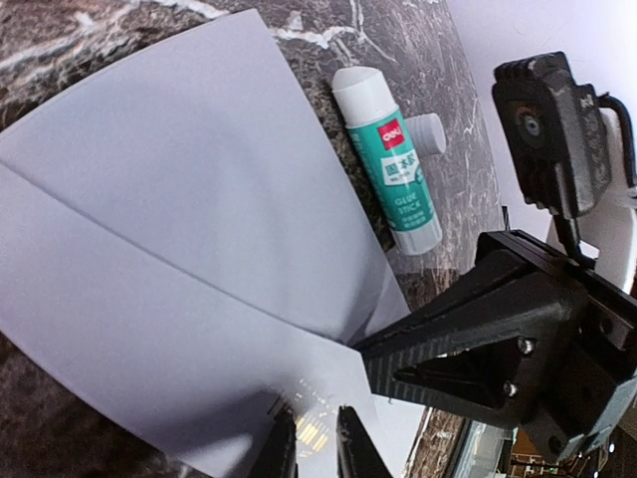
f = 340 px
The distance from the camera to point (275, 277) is 10 centimeters.
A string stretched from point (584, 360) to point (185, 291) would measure 13 centimeters.
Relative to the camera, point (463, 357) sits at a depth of 14 centimeters.
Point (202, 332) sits 8 centimeters from the camera.
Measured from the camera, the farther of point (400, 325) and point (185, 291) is point (400, 325).
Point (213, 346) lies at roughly 8 centimeters from the camera.
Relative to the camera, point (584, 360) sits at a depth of 9 centimeters.
